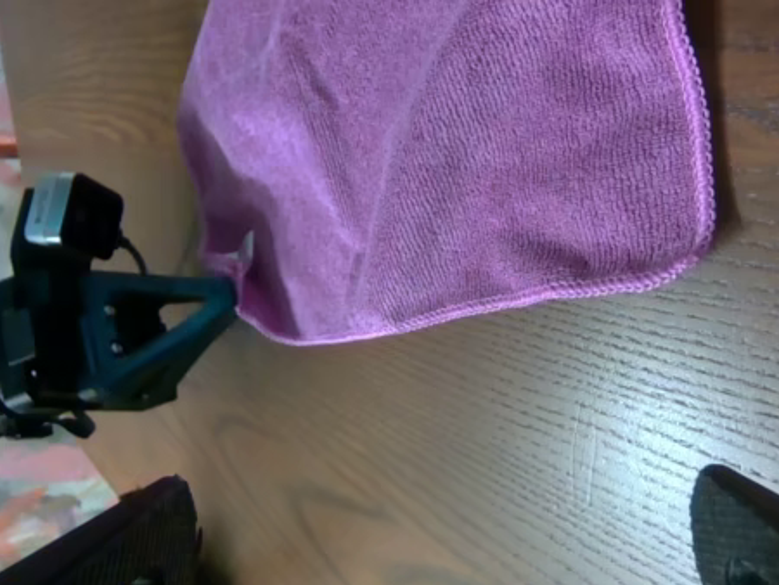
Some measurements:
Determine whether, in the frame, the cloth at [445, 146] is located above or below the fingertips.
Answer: Above.
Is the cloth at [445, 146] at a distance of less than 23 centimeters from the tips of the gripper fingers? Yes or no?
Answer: Yes.
